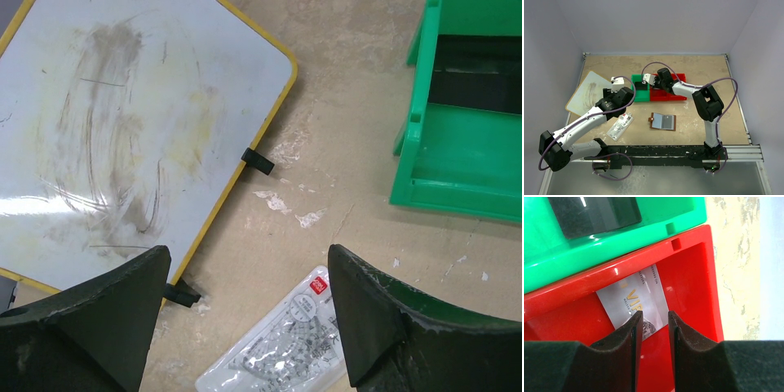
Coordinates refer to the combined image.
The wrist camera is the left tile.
How far is the smudged whiteboard seen at (x=122, y=122) displaced sideways from the gripper fingers? [centimetres] Answer in JSON. Use signs: + is left.
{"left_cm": 11.3}
what's the forward distance to the smudged whiteboard seen at (x=122, y=122) from the fingertips along the tool axis
[centimetres] Answer in JSON.
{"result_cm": 14.9}
